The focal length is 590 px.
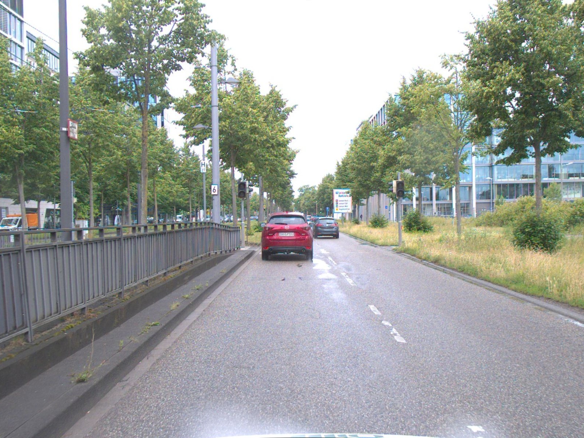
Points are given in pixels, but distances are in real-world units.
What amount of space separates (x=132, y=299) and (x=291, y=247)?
1181 cm

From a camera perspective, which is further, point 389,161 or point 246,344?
point 389,161

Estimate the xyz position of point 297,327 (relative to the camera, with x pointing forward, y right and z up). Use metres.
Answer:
(8.24, 0.08, -1.44)

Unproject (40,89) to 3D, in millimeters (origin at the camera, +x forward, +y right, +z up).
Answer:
(31070, -13149, 6467)

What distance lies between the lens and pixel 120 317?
743 centimetres

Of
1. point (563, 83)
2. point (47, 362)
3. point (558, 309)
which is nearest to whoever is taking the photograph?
point (47, 362)

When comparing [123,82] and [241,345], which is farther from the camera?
[123,82]

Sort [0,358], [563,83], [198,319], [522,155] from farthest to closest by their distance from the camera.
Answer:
[522,155] → [563,83] → [198,319] → [0,358]

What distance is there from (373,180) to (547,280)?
5104 cm

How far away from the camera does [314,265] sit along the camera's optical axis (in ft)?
61.7

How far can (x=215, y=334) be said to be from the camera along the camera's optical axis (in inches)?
303

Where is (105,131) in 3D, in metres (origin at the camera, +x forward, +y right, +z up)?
(42.65, -13.39, 6.00)

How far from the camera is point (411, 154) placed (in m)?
40.0

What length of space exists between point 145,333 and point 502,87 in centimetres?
1656

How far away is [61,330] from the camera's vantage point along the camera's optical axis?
5.86 m

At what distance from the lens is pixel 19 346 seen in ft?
16.7

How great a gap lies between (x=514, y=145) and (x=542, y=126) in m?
1.47

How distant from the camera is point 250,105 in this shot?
31.5 meters

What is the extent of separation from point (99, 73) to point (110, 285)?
19.2 feet

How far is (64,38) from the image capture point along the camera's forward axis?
648cm

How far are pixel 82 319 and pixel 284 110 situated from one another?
87.6 feet

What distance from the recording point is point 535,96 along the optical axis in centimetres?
2064

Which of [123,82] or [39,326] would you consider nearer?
[39,326]
